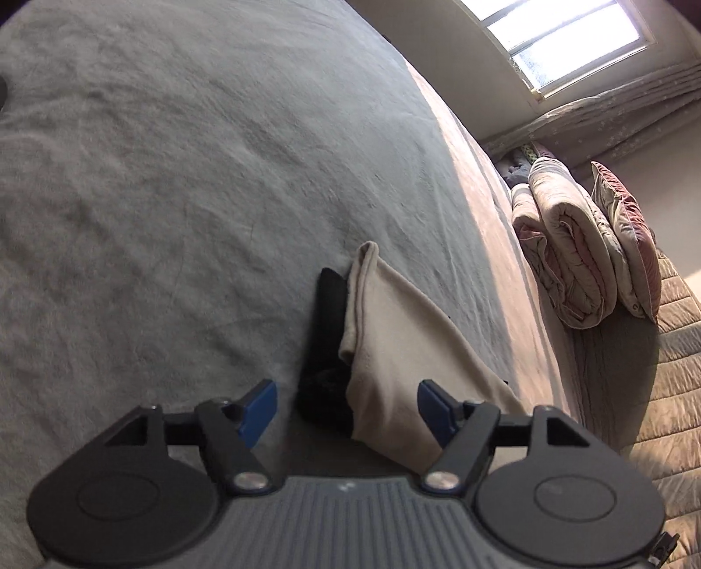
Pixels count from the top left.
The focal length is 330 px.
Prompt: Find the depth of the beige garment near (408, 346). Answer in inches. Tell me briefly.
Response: The depth is 9.3 inches.

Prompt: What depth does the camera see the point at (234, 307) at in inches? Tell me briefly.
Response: Maybe 7.0 inches.

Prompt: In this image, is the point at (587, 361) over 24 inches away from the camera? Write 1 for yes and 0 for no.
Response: 1

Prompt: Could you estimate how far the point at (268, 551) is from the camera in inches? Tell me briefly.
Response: It's about 1.6 inches away.

